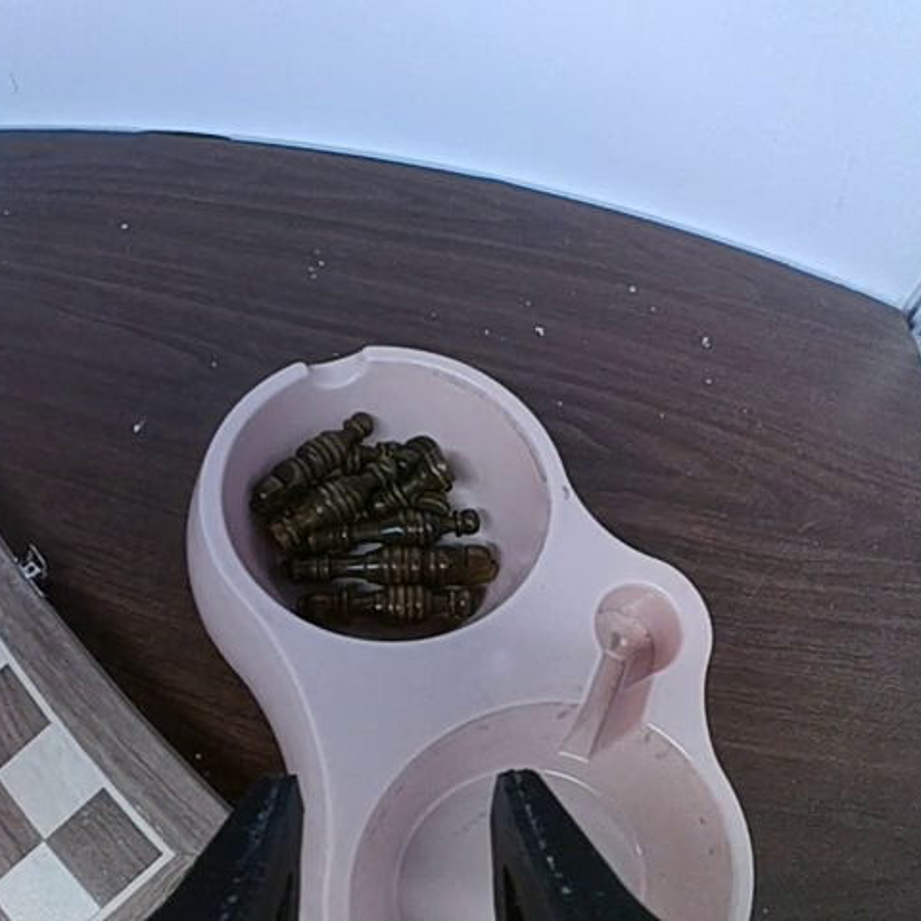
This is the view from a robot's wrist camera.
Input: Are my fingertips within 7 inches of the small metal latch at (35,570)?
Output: no
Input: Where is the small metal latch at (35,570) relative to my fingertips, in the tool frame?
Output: left by 5.9 inches, down by 2.1 inches, forward by 5.5 inches
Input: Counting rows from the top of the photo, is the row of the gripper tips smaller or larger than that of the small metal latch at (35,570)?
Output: larger
